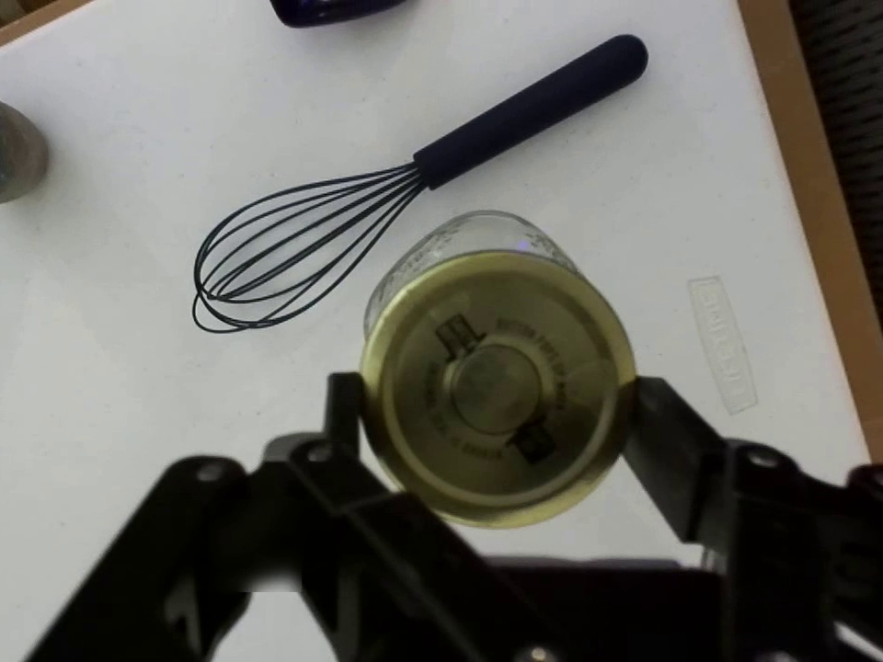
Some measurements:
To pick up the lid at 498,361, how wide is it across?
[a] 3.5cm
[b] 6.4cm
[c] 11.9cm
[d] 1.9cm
[b] 6.4cm
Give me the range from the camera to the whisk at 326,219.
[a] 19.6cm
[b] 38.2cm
[b] 38.2cm
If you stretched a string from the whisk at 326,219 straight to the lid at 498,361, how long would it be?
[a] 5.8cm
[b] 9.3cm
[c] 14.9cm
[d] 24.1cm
[d] 24.1cm
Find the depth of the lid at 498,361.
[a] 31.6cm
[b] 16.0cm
[b] 16.0cm
